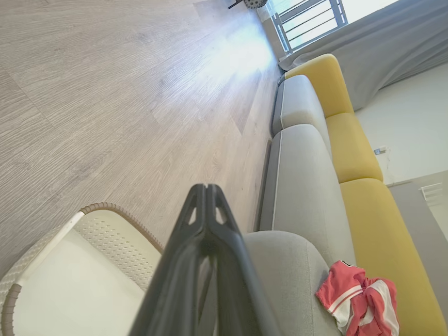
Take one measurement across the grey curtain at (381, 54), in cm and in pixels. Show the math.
Actual span ≈ 91.7 cm
Opposite edges: (363, 18), (395, 82)
Span in the image = √((395 − 363)² + (82 − 18)²) = 72 px
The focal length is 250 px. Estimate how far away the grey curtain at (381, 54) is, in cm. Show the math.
Distance = focal length × actual span / span in the image = 250 × 91.7 / 72 = 318.4 cm
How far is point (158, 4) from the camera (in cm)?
108.3
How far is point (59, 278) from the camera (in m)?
0.405
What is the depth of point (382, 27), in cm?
305.5
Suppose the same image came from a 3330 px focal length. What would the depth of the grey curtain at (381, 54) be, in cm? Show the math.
Distance = focal length × actual span / span in the image = 3330 × 91.7 / 72 = 4241.1 cm
